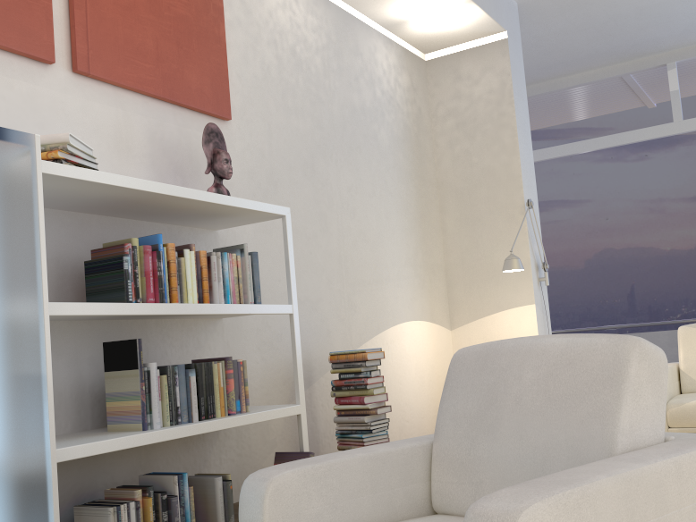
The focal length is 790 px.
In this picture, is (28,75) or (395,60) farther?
(395,60)

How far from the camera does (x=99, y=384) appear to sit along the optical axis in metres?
3.24

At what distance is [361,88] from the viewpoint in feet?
18.2

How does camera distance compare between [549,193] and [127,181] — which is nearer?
[127,181]

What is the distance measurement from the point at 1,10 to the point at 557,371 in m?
2.44

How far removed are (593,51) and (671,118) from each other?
6.93 meters

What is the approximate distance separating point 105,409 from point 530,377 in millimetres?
1895

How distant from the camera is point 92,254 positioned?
9.92 feet

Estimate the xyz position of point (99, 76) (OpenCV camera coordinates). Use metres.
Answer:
(-1.06, -0.79, 3.42)

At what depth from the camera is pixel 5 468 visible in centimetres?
208

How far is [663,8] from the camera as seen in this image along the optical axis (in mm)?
6948

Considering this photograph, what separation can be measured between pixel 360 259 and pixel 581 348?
3260mm

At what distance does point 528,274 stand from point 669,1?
279 cm

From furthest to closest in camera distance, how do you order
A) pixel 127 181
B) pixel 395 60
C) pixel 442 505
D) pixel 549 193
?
pixel 549 193 → pixel 395 60 → pixel 127 181 → pixel 442 505

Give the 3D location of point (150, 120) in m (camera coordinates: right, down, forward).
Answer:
(-0.92, -0.65, 3.70)

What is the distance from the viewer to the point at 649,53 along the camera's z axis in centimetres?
806

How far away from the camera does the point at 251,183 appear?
4315 mm

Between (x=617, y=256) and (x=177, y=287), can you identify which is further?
(x=617, y=256)

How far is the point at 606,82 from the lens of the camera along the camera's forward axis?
8623 millimetres

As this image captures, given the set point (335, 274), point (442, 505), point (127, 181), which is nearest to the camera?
point (442, 505)

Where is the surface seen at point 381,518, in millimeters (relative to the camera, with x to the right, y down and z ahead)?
(92, 712, 2169)

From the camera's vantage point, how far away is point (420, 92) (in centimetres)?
642

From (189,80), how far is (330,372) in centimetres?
170
